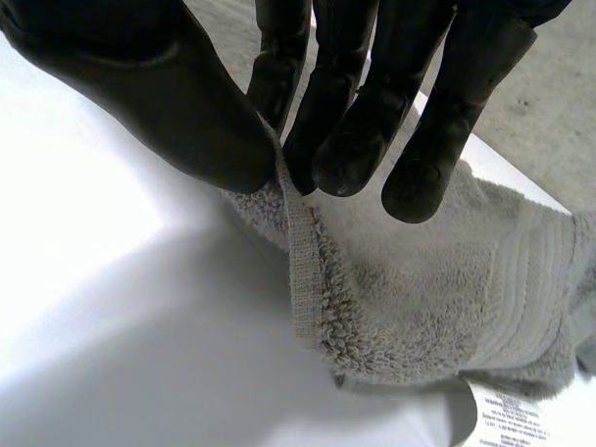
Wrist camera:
The distance between the lens and the point at x=528, y=176 is 590 mm.
The distance between the lens and the point at x=586, y=45 is 514 mm.
The distance between the lens and the point at x=566, y=107 is 544 mm.
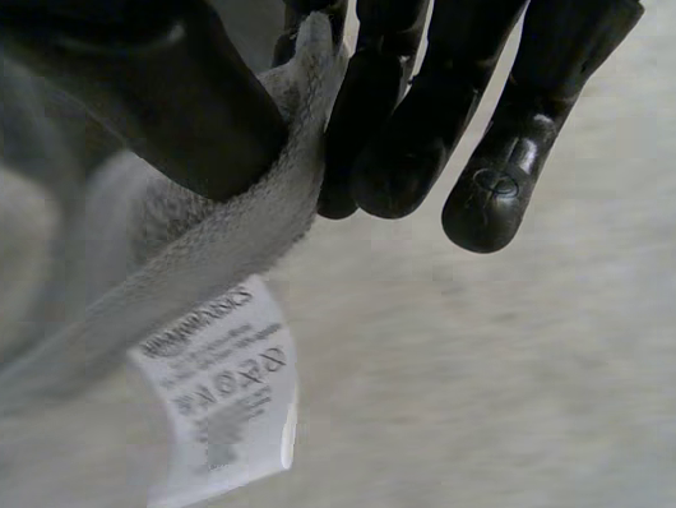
The distance between the lens and the point at x=589, y=120 is 342 mm.
The distance between the lens and the point at x=572, y=377 is 354 mm.
The distance between the lens and the point at x=651, y=393 is 355 mm.
